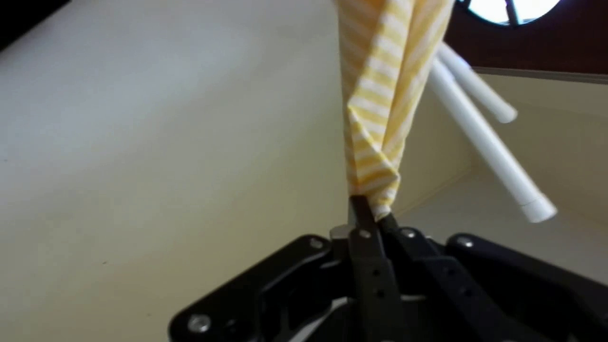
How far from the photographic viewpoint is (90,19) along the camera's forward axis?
4.215ft

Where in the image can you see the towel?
(379, 104)

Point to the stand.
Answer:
(491,144)

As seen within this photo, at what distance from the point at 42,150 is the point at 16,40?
1.302 feet

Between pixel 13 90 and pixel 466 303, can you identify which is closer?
pixel 466 303

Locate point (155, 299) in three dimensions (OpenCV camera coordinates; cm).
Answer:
(-70.4, 58.8, 161.7)

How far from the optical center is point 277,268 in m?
0.11

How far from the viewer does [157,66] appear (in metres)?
1.41

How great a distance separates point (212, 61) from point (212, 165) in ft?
1.46

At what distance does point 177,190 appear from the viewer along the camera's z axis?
5.057 feet

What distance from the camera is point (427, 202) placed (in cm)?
187.0

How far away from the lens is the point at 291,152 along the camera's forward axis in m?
1.69

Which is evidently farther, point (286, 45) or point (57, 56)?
point (286, 45)

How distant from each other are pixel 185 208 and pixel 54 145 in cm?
55.1

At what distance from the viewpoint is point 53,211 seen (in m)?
1.39

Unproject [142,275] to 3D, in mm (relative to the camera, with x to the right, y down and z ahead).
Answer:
(-742, 460, 1571)

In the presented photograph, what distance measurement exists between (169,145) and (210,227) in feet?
1.38

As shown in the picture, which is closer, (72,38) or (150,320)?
(72,38)

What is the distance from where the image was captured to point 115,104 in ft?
4.53
